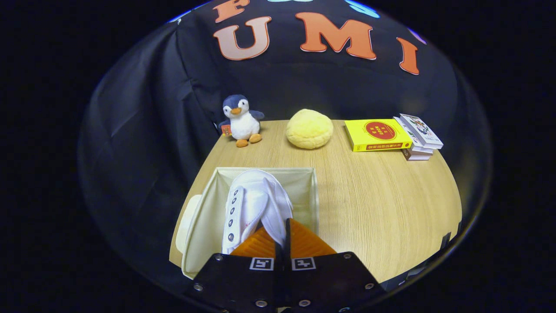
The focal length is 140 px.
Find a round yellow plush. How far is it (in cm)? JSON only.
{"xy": [309, 127], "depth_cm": 43.2}
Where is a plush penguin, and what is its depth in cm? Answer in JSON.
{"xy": [244, 118], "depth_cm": 50.7}
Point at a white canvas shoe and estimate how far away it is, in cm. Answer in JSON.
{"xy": [257, 202], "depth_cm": 13.5}
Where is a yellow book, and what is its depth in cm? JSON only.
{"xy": [375, 134], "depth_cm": 44.5}
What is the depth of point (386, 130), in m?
0.44
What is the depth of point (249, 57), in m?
0.50
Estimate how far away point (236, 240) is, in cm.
10.1
